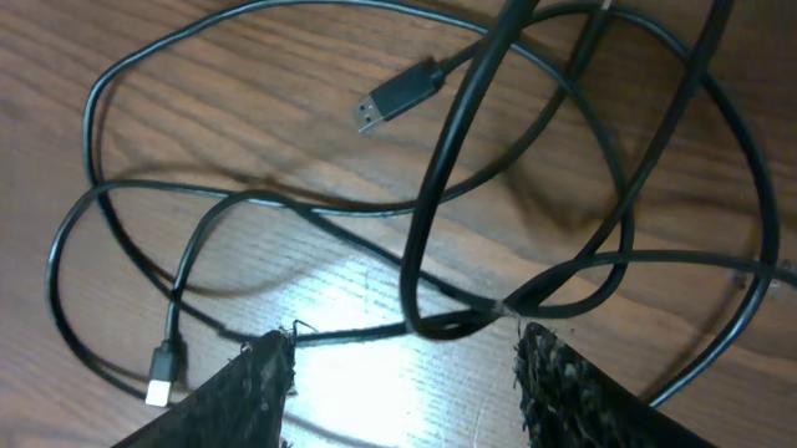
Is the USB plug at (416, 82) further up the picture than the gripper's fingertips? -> Yes.
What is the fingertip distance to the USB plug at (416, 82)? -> Close to 12.6 centimeters.
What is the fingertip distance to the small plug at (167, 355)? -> Close to 19.0 centimeters.
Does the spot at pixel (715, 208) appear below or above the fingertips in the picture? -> In the picture, the spot at pixel (715, 208) is above the fingertips.
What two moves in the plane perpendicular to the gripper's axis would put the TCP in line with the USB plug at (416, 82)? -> The gripper should go 0.9 centimeters right and 5.3 centimeters up.
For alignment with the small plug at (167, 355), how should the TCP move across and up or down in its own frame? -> It's 13.0 centimeters left and 9.3 centimeters down.
